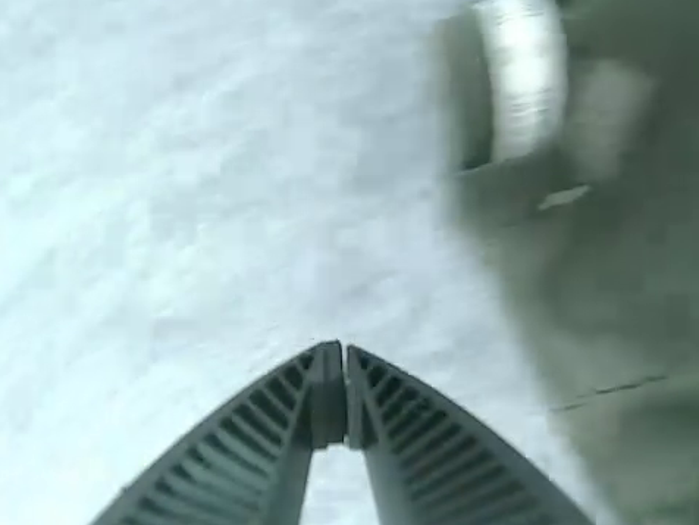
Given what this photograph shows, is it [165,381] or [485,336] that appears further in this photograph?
[165,381]

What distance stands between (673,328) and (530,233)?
51 millimetres

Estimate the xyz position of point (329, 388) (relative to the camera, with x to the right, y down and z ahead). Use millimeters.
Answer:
(-4, 23, 122)

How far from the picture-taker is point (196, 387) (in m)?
0.234

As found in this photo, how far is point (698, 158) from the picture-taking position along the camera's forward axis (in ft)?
0.626

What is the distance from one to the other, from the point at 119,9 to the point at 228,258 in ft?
0.296

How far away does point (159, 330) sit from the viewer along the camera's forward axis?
0.234 metres

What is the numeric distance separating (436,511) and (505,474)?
0.040 feet

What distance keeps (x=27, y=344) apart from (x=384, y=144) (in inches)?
5.81

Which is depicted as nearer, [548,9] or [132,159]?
[548,9]

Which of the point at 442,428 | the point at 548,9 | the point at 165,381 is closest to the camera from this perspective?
the point at 442,428

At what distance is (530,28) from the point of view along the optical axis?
0.190m

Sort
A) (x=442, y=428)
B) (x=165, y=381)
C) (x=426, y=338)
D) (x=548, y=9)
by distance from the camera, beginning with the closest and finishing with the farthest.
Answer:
(x=442, y=428) → (x=548, y=9) → (x=426, y=338) → (x=165, y=381)

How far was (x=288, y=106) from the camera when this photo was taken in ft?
0.704

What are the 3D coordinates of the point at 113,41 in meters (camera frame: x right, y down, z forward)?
(-0.079, -0.074, 0.226)

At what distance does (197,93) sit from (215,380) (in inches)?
3.82

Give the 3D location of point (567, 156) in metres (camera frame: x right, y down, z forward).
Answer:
(0.067, -0.032, 0.199)

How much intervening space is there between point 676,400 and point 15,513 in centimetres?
23.5

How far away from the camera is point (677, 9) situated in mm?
188

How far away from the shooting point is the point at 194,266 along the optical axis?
0.749ft

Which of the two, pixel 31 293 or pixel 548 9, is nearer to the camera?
pixel 548 9

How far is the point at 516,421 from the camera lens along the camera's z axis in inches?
8.31

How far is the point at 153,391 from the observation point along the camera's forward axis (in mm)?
237
